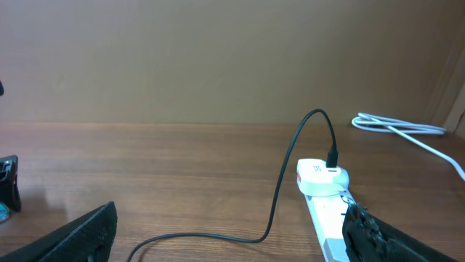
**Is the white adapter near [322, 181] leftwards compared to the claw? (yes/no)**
No

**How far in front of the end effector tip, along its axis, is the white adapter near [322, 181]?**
0.197 m

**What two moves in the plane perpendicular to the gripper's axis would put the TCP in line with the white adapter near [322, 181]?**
0.126 m right, 0.129 m down

